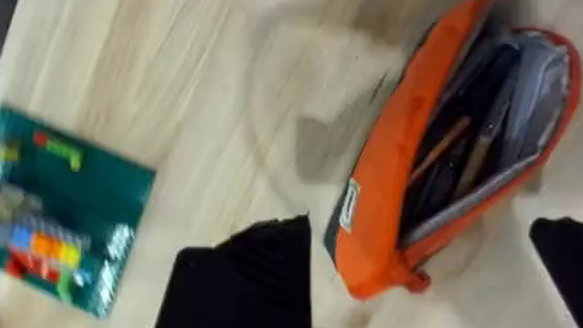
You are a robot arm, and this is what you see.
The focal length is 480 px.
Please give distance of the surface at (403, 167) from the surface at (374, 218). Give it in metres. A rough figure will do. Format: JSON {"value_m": 0.04}
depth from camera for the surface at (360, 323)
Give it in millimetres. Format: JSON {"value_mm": 418}
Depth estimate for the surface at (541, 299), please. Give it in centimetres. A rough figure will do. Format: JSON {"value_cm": 38}
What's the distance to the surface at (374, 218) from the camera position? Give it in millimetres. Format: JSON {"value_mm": 314}
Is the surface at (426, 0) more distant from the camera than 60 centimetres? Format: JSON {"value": false}
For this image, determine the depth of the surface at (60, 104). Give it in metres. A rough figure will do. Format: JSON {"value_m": 0.45}
